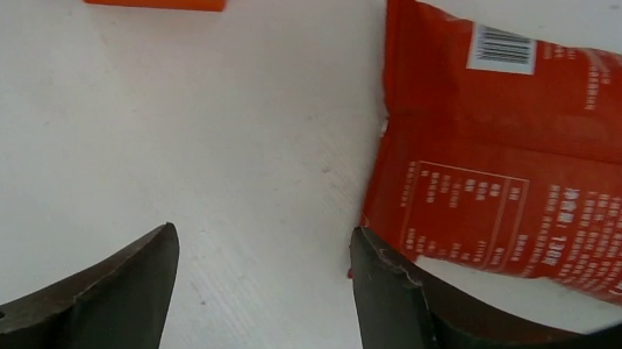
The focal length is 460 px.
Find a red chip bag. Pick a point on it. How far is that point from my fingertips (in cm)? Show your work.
Where the fingertips would meet: at (263, 236), depth ~ 14.9 cm
Red chip bag: at (513, 170), depth ~ 23.5 cm
Forward = object depth - fingertip depth = 23.5 - 14.9 = 8.6 cm
Right of the fingertips ~ 12.6 cm
Down from the fingertips ~ -2.5 cm
Total distance = sqrt(forward**2 + right**2 + down**2) = sqrt(8.6**2 + 12.6**2 + (-2.5)**2) = 15.5 cm
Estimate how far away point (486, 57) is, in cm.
24.3
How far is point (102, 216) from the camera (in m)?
0.343
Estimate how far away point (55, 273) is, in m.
0.344
